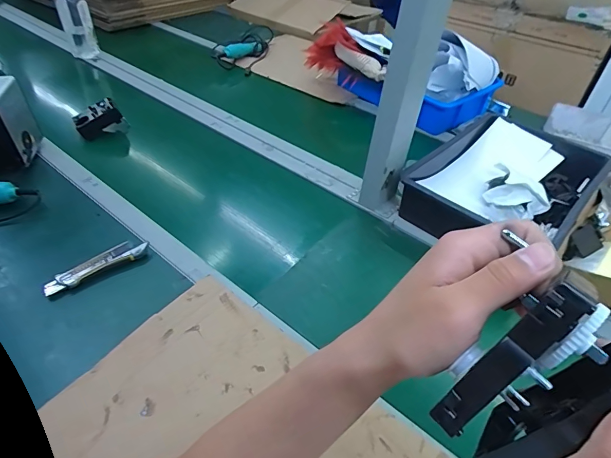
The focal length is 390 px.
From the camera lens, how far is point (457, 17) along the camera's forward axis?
112.4 centimetres

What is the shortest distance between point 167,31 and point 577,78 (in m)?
1.39

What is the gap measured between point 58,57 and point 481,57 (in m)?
1.27

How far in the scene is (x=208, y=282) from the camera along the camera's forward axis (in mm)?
597

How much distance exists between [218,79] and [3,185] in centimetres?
78.5

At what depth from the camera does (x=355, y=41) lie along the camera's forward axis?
107.8cm

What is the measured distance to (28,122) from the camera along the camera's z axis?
787 millimetres

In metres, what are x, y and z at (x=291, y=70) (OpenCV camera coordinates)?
(-0.056, -0.632, 1.560)

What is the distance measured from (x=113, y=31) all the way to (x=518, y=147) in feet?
4.62

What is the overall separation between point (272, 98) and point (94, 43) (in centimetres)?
56.3

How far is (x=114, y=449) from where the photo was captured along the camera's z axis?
1.403ft

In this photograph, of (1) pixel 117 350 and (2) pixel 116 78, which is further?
(2) pixel 116 78

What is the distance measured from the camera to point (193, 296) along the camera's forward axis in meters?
0.58

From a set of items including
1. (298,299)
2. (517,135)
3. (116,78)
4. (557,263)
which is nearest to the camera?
(557,263)

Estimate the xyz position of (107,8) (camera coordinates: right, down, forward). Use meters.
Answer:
(-0.673, -0.751, 1.330)

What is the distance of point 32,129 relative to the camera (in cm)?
80.5

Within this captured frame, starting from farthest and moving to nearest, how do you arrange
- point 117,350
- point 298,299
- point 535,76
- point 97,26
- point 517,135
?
point 97,26 → point 535,76 → point 517,135 → point 298,299 → point 117,350

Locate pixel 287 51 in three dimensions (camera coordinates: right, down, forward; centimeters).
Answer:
(-7.1, -67.9, 149.6)

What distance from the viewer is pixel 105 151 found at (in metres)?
0.92

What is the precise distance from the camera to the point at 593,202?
782mm

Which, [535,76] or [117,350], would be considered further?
[535,76]

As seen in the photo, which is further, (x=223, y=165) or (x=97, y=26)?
(x=97, y=26)

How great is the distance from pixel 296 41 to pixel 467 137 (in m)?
0.92
